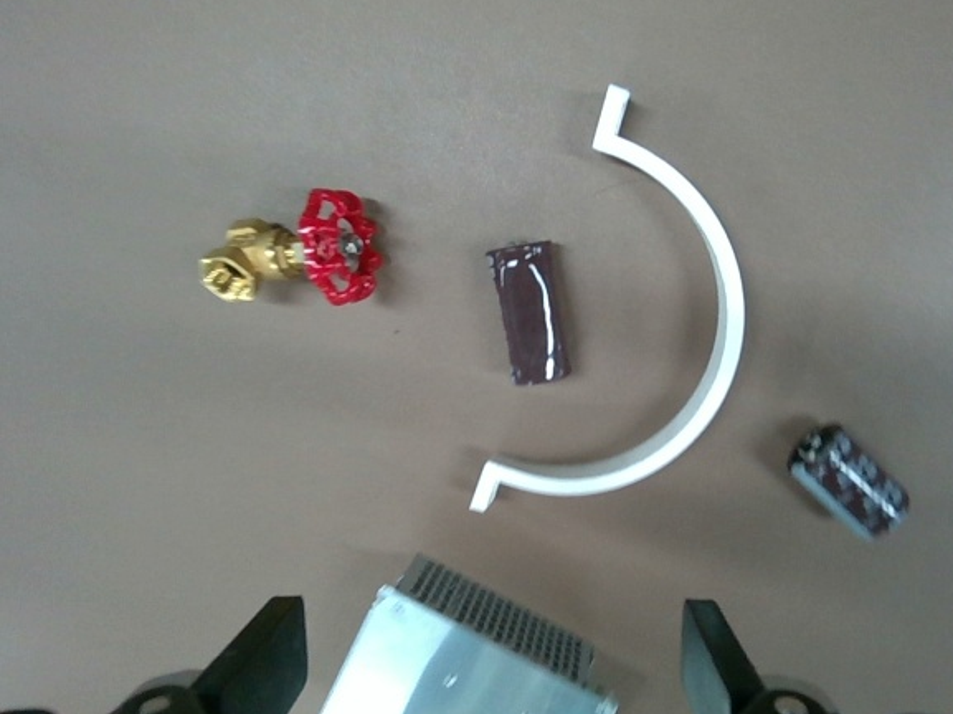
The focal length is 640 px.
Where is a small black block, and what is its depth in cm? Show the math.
Position in the image: (849, 481)
Opposite edges: (826, 506), (871, 460)
Apparent size = sqrt((871 - 826)**2 + (506 - 460)**2) = 64 px
Physical size ~ 2.8 cm
Depth = focal length * physical size / apparent size = 640 * 2.8 / 64 = 28.0 cm
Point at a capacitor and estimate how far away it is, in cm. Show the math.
Position in the image: (531, 313)
Opposite edges: (520, 243), (547, 383)
Apparent size = sqrt((547 - 520)**2 + (383 - 243)**2) = 143 px
Physical size ~ 6.4 cm
Depth = focal length * physical size / apparent size = 640 * 6.4 / 143 = 28.6 cm
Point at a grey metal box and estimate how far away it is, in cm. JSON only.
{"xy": [464, 698], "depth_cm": 32.0}
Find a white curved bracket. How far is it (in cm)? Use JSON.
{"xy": [734, 319], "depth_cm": 27.4}
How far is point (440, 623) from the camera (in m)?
0.311
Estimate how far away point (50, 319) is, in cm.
34.0
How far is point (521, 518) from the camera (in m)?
0.332
